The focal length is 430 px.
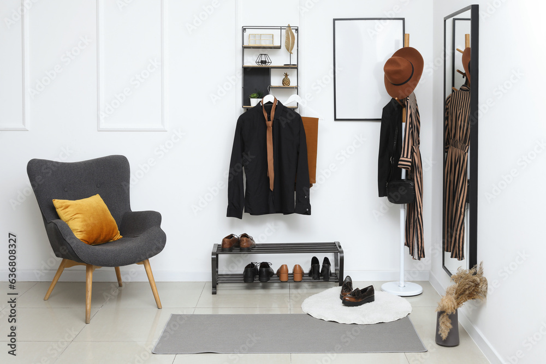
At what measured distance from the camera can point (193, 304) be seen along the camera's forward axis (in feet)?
9.36

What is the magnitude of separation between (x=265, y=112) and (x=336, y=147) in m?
0.62

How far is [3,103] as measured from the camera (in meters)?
3.24

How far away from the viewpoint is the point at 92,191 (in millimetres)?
3029

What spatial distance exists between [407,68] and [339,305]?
1.58m

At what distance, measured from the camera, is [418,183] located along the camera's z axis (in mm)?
2943

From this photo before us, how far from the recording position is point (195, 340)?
2.31 metres

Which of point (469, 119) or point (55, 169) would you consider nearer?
point (469, 119)

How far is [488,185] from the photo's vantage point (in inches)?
84.2

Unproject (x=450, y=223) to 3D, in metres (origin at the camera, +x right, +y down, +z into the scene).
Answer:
(1.11, 0.26, 2.70)

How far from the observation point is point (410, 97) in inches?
118

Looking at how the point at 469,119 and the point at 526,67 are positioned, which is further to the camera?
the point at 469,119

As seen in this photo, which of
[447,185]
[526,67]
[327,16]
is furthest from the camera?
[327,16]

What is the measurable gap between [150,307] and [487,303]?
6.47 ft

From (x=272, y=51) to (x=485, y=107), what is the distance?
163 cm

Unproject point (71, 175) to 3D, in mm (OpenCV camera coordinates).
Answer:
(-1375, -45, 2959)

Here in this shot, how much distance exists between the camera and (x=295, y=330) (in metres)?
2.43

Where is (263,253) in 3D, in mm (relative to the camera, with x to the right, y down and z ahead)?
(-65, 515, 3117)

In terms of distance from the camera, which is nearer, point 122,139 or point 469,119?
point 469,119

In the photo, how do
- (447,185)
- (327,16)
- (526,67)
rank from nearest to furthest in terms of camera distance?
(526,67), (447,185), (327,16)

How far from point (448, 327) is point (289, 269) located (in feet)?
4.54

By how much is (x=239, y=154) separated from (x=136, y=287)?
4.06 ft

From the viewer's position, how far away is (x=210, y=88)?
3.25m
